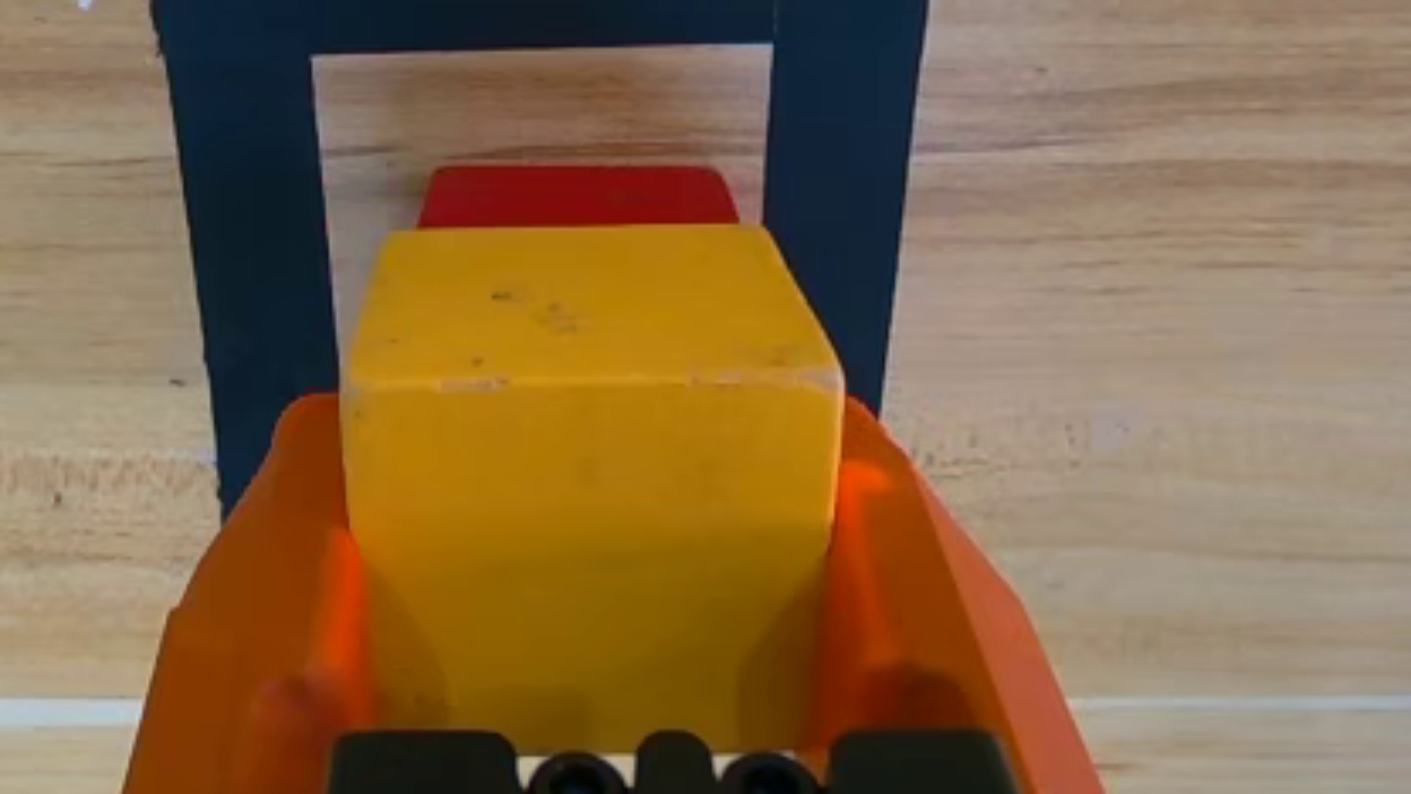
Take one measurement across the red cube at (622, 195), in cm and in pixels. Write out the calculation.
Physical span ≈ 4.0 cm
Endpoints: (425, 195), (730, 195)
Span in the image = 730 - 425 = 305 px
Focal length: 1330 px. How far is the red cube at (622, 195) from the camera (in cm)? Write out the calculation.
Depth = focal length × physical span / span in the image = 1330 × 4.0 / 305 = 17.4 cm
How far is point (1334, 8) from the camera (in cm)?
17.4
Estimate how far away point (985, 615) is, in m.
0.11
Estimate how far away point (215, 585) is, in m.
0.11
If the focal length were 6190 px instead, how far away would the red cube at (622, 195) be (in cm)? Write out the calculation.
Depth = focal length × physical span / span in the image = 6190 × 4.0 / 305 = 81.2 cm
